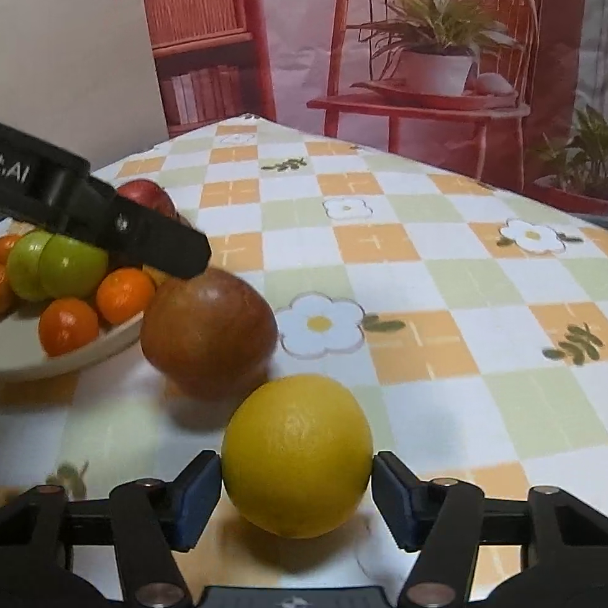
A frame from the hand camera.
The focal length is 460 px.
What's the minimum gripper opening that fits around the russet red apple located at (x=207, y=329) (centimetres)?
~5.9 cm.
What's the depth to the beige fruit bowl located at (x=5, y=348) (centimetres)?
~26.3 cm.
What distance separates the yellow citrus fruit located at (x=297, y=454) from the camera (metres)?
~0.123 m.
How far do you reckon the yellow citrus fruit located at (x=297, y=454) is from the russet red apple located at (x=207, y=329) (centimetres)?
~8.8 cm.
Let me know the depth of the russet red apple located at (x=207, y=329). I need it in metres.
~0.193 m.
